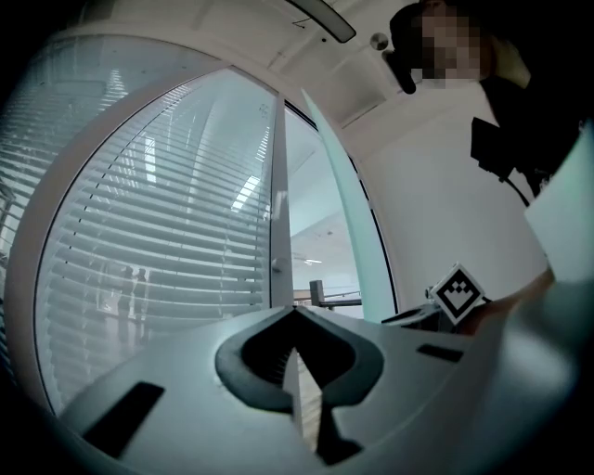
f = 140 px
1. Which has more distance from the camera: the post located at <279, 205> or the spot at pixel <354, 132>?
spot at pixel <354, 132>
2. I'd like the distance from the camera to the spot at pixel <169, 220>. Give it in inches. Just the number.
7.2
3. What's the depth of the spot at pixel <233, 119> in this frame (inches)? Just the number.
13.7
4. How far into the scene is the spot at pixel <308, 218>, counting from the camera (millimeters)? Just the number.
2270
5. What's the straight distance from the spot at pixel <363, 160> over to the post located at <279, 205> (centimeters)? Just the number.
167.4
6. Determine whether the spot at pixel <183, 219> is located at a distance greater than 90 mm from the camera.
yes
